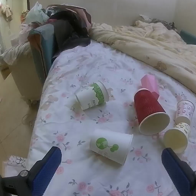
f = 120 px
> Before I do anything, I need to know how wide the white-and-green cup seen at (92, 96) is. [centimetres] A rough figure will do.
It's about 6 cm across.
> Estimate how far from the lens the white-and-green cup seen at (92, 96) is. [centimetres] A rough figure will do.
Its depth is about 32 cm.
> Tell me which of the red ribbed cup seen at (149, 112) and the floral bed sheet seen at (102, 192) is more distant from the lens.
The more distant is the red ribbed cup.
> Of the two, the yellow patterned cup seen at (177, 137) and the pink angular cup seen at (149, 83), which is closest to the camera?
The closer one is the yellow patterned cup.
> Report the longest visible dimension of the white-and-green cup seen at (92, 96). [centimetres] A rough figure will do.
Roughly 9 cm.
> Could you work out the distance between the white-and-green cup seen at (92, 96) and the pink angular cup seen at (149, 83), in centimetres? A rough figure will do.
roughly 22 cm
> How far apart, point to point, are the floral bed sheet seen at (102, 192) and the pink kitten-print cup seen at (184, 111), in centimetres? A rough figure will do.
They're about 32 cm apart.
